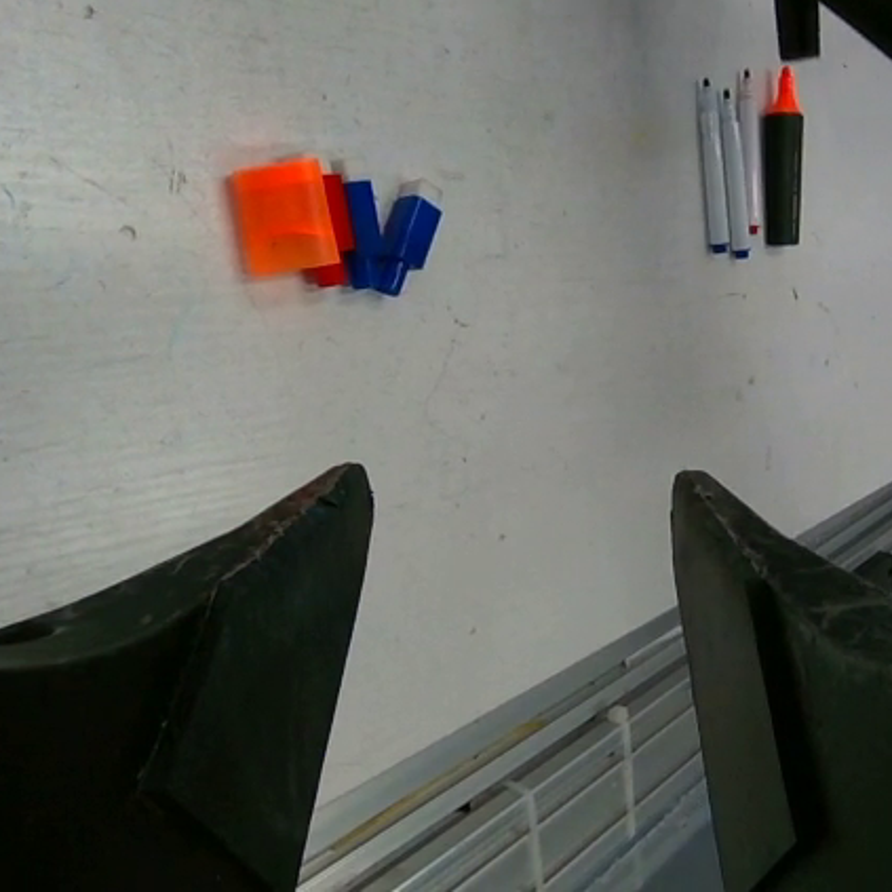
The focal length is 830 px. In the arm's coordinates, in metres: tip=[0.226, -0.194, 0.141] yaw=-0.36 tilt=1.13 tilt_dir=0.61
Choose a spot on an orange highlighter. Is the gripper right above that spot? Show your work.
Orange highlighter: pixel (781, 123)
Where the gripper would land: (181, 442)
Error right in the image ≈ 0.323 m
Error up in the image ≈ 0.153 m
Image right, in the arm's axes = (cos(yaw), sin(yaw)) = (cos(-0.36), sin(-0.36)) = (0.936, -0.352)
Image up, in the arm's axes = (-sin(yaw), cos(yaw)) = (0.352, 0.936)
Move = error right × image right + error up × image up = 0.323 × (0.936, -0.352) + 0.153 × (0.352, 0.936) = (0.356, 0.030) m
Target = tip + move = (0.226, -0.194) + (0.356, 0.030) = (0.582, -0.164) m
Length of the move = √(0.356² + 0.030²) = 0.357 m
Lined up (within 0.02 m)? 0.357 ≥ 0.02, so no
